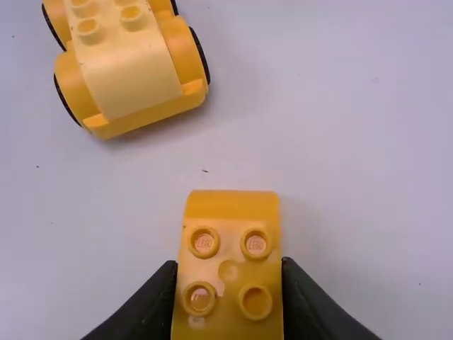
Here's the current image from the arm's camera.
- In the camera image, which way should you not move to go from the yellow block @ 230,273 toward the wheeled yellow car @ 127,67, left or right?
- right
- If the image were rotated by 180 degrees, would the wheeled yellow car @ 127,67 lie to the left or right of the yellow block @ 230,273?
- right
